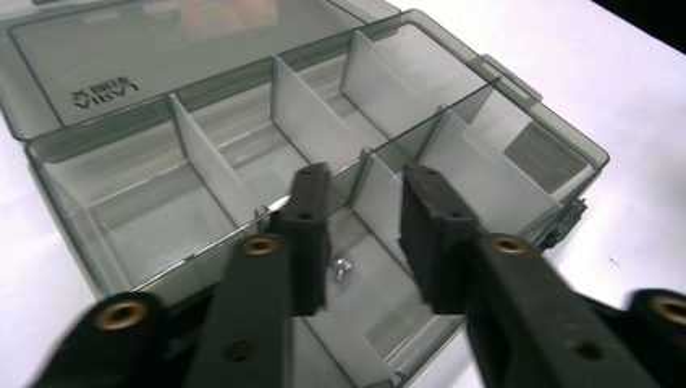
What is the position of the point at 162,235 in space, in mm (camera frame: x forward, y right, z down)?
(145, -75, 17)

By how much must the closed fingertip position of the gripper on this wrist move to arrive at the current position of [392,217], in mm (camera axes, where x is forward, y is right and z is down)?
(34, 10, 8)

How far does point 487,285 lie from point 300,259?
0.038m

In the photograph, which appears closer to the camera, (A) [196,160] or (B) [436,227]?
(B) [436,227]

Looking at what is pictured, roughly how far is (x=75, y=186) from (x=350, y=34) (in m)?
0.144

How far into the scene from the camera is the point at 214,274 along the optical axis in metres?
0.105

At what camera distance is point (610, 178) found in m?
0.216

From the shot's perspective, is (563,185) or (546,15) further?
(546,15)

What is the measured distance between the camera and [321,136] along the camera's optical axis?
0.518ft

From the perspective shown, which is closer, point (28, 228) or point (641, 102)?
point (28, 228)

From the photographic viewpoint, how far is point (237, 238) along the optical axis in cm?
10.2

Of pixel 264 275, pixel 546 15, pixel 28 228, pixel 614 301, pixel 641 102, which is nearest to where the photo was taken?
pixel 264 275

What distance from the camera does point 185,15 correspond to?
0.221m

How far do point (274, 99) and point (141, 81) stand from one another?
2.97 inches

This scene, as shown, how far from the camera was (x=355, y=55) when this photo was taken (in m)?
0.185

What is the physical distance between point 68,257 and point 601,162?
228 millimetres

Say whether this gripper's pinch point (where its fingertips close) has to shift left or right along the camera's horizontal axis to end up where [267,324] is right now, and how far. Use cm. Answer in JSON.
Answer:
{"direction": "left", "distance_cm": 2.1}

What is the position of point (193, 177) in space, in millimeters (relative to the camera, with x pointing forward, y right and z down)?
(162, -69, -8)

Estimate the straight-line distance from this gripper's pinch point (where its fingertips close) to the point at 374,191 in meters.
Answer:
0.034

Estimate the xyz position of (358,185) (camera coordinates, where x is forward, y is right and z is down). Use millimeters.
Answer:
(150, 6, -4)

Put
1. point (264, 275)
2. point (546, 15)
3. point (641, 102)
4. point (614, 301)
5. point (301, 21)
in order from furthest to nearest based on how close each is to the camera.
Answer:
point (546, 15)
point (641, 102)
point (301, 21)
point (614, 301)
point (264, 275)

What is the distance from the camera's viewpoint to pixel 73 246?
9.8 cm

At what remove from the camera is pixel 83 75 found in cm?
17.8

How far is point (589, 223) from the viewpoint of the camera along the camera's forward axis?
0.193 m

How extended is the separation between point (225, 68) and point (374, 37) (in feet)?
0.284

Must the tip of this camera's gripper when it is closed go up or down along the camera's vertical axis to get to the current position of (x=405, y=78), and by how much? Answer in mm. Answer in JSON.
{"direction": "up", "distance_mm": 58}

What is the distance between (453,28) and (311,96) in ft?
0.630
